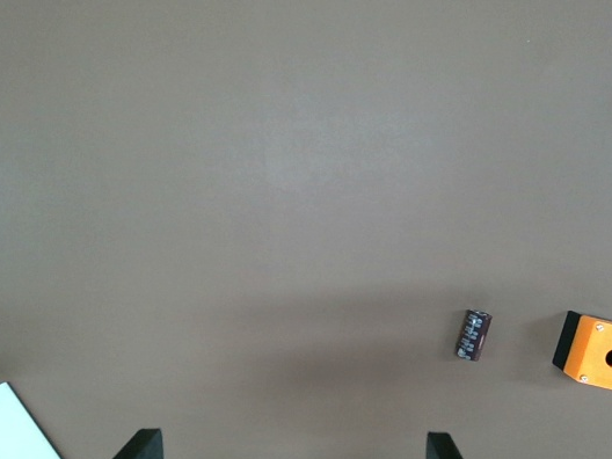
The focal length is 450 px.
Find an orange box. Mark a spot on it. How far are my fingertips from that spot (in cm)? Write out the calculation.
Where the fingertips would meet: pixel (299, 443), depth: about 16.4 cm
Orange box: pixel (602, 352), depth: about 52.8 cm
Ahead = object depth - fingertip depth = 52.8 - 16.4 = 36.4 cm
Right of the fingertips: about 33.5 cm
Down from the fingertips: about 2.7 cm
Total distance = sqrt(ahead^2 + right^2 + down^2) = sqrt(36.4^2 + 33.5^2 + 2.7^2) = 49.5 cm
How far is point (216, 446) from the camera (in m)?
0.624
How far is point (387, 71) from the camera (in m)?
0.543
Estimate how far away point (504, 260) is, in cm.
57.5
